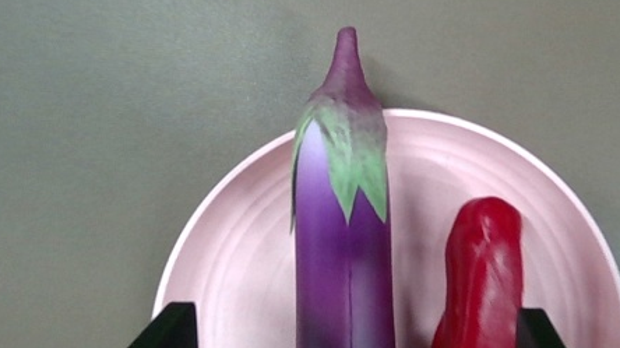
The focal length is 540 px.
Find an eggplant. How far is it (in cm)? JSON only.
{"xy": [345, 295], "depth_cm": 18.5}
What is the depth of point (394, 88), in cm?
25.2
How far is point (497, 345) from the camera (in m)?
0.196
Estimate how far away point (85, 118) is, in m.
0.247
